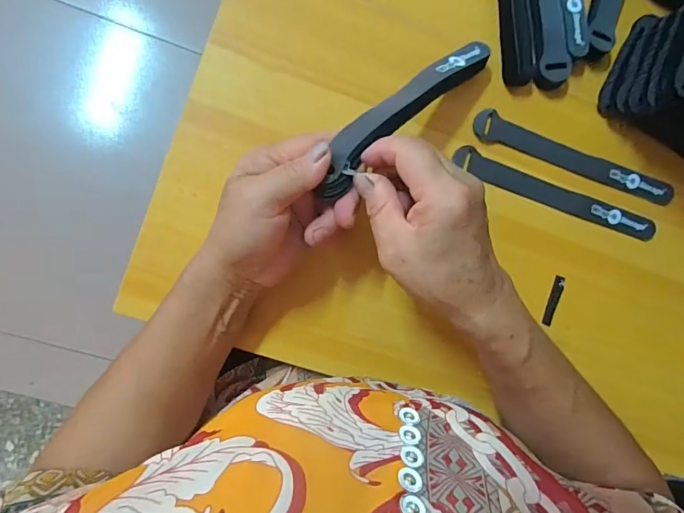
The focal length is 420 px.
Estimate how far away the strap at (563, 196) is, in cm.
35.9
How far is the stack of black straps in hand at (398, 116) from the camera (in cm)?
29.7
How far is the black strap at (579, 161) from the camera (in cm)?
36.1
